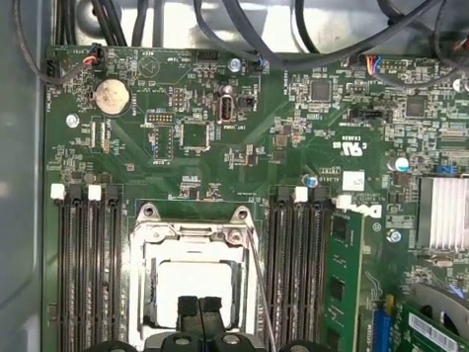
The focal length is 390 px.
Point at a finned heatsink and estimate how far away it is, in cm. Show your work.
Position in the image: (457, 207)
Edge pixels: (456, 178), (456, 249)
Size in the image = 249 − 178 = 71 px
True size ≈ 4.2 cm
Depth = focal length × true size ÷ size in the image = 390 × 4.2 ÷ 71 = 23.1 cm
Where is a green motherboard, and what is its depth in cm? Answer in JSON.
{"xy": [328, 151], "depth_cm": 23.4}
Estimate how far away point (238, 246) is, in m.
0.228
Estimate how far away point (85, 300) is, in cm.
23.4
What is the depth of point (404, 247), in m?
0.236
